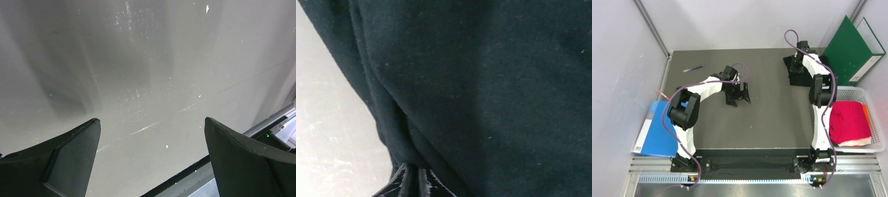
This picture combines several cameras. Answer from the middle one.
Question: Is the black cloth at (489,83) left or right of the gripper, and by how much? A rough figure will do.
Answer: Right: 3 centimeters.

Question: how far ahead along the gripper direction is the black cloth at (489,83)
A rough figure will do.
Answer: 1 centimeter.

